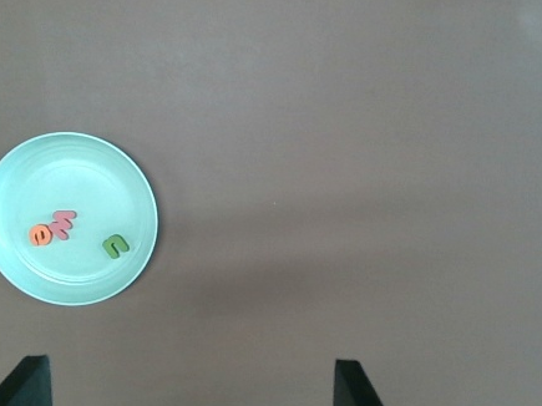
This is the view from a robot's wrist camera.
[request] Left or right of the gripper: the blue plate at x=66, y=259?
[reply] Left
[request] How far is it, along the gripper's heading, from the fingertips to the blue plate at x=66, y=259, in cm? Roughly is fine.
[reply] 40 cm
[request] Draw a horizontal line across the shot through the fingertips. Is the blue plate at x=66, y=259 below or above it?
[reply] Above
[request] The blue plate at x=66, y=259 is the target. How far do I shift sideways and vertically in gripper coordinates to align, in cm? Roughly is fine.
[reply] Left 17 cm, down 6 cm
